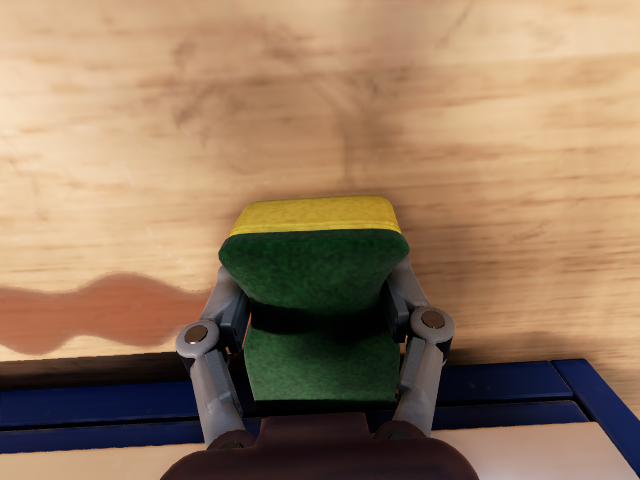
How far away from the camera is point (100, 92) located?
3.64 inches

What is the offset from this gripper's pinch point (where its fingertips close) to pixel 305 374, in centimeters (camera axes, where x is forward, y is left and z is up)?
(0.5, 0.4, -4.0)

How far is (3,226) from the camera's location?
118mm

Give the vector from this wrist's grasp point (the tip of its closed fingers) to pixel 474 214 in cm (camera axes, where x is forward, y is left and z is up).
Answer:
(0.1, -6.5, 2.7)

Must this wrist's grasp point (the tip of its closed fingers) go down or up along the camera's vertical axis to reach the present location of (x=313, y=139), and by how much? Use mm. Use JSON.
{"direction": "up", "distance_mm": 51}

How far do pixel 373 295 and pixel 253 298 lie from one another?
43 mm

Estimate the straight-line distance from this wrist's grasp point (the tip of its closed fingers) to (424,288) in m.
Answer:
0.058

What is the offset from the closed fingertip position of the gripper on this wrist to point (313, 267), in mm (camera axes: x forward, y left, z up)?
(-27, 0, 8)

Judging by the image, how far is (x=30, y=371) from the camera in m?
0.171

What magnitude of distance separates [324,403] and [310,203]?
93mm

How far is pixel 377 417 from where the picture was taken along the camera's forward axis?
0.155 metres

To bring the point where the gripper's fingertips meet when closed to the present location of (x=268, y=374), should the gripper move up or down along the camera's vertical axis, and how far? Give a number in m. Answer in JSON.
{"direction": "down", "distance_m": 0.040}

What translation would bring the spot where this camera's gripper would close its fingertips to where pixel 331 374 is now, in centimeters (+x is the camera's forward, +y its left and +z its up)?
(0.5, -0.7, -4.0)

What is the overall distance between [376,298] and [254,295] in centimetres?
4.4

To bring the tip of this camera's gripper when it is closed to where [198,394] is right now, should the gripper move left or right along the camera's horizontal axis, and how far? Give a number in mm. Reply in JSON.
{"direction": "left", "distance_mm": 30}

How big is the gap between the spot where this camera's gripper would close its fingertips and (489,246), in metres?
0.079

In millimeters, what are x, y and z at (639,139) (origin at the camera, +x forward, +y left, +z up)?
(105, -114, 36)

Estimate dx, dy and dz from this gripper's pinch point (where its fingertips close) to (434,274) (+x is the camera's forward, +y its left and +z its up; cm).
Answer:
(1.9, -5.6, 0.0)

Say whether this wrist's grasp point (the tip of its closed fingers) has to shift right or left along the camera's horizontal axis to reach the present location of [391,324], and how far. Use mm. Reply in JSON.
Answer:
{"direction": "right", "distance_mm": 27}

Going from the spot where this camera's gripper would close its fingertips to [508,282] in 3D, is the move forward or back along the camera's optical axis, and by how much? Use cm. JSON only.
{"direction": "forward", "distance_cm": 2.3}
